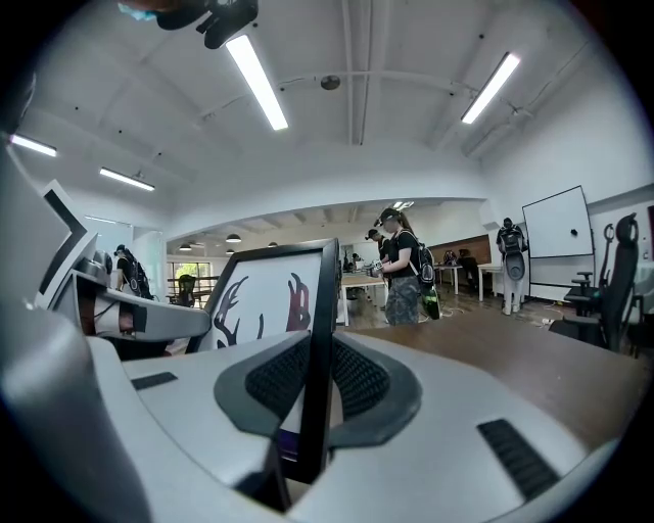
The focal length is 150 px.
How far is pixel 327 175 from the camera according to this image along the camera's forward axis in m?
2.644

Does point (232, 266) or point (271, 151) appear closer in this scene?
point (232, 266)

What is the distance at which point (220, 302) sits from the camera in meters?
0.149

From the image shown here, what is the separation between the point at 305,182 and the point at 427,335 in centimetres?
287.5

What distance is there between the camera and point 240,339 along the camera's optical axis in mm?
126

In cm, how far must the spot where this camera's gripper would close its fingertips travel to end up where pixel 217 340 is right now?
11.4

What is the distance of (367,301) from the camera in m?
3.697

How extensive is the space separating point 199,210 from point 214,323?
416.8 centimetres

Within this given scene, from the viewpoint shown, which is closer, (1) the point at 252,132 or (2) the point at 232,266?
(2) the point at 232,266

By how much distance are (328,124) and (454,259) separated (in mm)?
4097

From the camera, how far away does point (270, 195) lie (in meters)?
2.748

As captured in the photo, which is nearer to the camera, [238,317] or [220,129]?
[238,317]

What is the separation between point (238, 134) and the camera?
2.174m

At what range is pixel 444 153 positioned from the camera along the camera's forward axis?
7.730ft

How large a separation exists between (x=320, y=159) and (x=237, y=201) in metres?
1.857

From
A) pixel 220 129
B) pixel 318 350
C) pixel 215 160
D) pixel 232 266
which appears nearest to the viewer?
pixel 318 350

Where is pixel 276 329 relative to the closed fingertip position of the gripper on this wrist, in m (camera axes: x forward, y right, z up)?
(0.019, -0.035, -0.010)

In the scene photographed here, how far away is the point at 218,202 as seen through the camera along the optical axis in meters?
2.895

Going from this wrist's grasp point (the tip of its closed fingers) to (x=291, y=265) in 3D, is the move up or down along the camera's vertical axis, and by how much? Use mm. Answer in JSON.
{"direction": "up", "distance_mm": 46}

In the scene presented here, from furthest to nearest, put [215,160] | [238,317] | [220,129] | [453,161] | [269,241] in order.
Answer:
[269,241] → [215,160] → [453,161] → [220,129] → [238,317]

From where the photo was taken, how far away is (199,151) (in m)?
2.278

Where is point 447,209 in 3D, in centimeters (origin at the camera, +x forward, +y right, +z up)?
(334.6, 322.1, 127.0)

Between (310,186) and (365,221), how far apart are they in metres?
2.857

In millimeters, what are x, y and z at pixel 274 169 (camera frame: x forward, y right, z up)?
(2727, -991, 1760)

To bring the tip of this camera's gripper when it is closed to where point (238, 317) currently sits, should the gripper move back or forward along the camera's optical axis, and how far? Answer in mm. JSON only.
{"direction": "forward", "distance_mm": 31}

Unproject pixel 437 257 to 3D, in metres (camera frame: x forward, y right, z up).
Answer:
(3.807, 3.208, 0.005)

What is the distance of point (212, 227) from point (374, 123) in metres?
3.903
